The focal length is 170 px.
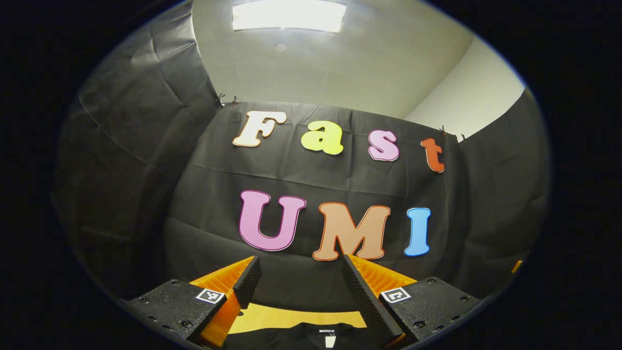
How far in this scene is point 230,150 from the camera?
82.5cm

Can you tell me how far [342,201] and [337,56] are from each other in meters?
1.87

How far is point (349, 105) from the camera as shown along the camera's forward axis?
216.5cm

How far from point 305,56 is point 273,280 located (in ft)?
7.53

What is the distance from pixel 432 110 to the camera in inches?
57.66

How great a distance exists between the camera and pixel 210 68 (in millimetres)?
1567

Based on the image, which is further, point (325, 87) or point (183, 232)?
point (325, 87)

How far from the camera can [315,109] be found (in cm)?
98.0

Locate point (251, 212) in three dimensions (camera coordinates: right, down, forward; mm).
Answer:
(-262, 191, 678)

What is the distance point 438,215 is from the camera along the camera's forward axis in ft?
2.21

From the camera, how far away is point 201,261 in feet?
1.74

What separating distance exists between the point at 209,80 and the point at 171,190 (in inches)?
30.98

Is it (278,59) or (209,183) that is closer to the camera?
(209,183)

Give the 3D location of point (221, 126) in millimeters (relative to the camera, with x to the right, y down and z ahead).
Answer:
(-571, -356, 905)

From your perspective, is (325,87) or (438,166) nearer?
(438,166)

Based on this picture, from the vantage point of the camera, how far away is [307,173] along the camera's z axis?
0.77 m

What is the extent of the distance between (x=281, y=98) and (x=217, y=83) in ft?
3.56
